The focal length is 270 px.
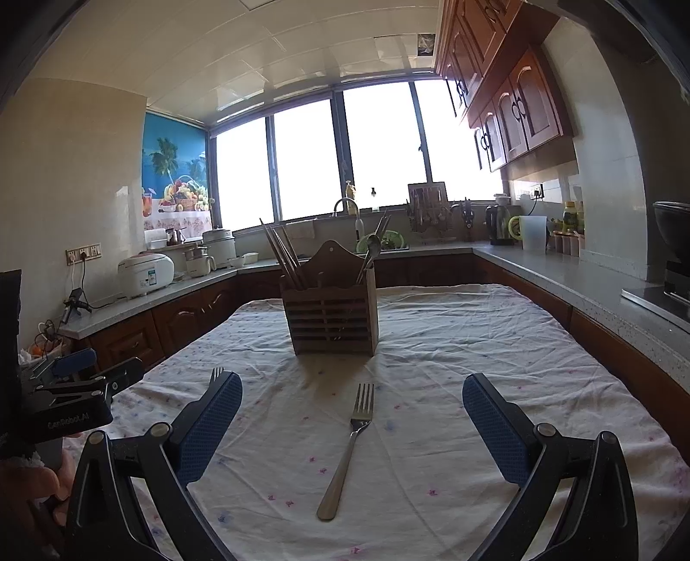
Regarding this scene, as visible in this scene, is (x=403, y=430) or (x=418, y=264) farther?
(x=418, y=264)

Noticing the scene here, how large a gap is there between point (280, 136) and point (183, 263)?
1.420 m

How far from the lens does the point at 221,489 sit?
174 mm

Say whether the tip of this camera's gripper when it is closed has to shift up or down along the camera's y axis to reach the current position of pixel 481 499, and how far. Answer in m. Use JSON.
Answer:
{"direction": "down", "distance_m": 0.120}

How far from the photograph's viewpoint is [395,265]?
140.4cm

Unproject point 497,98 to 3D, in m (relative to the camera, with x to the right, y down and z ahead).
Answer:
(0.797, -1.076, 0.975)

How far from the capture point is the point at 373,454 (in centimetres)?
21.8

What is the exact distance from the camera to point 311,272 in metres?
0.475

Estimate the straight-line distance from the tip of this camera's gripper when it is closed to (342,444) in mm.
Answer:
155

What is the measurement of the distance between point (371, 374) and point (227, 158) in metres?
2.674

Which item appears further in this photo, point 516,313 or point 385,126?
point 385,126

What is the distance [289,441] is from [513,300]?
562 mm

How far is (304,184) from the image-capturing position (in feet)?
7.027

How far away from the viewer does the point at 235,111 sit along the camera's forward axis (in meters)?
1.966

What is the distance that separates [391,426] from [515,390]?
0.157 m

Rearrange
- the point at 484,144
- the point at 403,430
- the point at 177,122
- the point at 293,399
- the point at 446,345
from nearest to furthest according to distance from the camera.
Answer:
the point at 403,430
the point at 293,399
the point at 446,345
the point at 484,144
the point at 177,122

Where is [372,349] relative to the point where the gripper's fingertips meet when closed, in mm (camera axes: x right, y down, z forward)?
(34, 49, 291)

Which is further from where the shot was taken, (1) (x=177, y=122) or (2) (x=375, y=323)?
(1) (x=177, y=122)

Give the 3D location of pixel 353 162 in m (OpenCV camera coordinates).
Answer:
(0.025, -1.099, 2.002)

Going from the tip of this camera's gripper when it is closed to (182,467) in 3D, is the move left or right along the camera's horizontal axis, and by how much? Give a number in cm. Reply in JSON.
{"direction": "left", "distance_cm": 5.1}

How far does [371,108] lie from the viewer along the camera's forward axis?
184.7 cm

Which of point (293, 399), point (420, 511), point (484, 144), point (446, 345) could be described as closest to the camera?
point (420, 511)

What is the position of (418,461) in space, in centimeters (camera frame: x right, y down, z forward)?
(6.1, 14.8, 20.1)

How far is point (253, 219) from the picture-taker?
2301 millimetres

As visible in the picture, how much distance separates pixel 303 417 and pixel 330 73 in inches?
94.33

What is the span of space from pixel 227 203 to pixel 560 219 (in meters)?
2.706

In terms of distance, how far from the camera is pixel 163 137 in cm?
151.4
